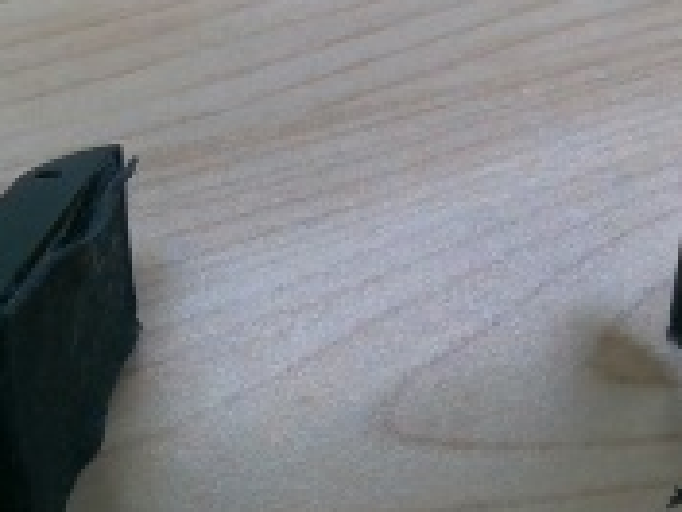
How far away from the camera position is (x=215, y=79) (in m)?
0.123

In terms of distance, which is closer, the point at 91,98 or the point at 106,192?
the point at 106,192

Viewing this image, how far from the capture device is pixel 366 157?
0.120 m

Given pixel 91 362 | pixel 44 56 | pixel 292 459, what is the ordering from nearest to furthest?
pixel 91 362 < pixel 292 459 < pixel 44 56

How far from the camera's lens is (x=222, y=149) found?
0.389 ft

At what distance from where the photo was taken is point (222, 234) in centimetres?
11.3

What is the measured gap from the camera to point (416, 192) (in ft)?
0.388

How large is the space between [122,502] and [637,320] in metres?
0.069

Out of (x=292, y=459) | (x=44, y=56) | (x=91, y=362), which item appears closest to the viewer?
(x=91, y=362)

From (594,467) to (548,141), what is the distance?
0.152ft

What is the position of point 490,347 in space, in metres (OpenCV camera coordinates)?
(0.019, 0.012, 0.110)

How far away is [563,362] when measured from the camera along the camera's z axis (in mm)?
110

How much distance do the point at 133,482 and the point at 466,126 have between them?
67mm

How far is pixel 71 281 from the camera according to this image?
0.072 m

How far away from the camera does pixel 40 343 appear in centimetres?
6.7

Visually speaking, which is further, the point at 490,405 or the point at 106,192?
the point at 490,405

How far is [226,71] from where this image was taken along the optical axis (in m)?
0.124

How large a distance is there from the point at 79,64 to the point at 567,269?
0.076 m

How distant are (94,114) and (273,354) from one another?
0.144 feet

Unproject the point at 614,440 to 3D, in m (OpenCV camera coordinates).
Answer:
(0.034, 0.023, 0.106)

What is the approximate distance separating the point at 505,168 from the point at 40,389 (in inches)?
2.96

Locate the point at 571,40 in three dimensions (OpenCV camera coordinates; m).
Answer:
(0.036, -0.034, 0.131)
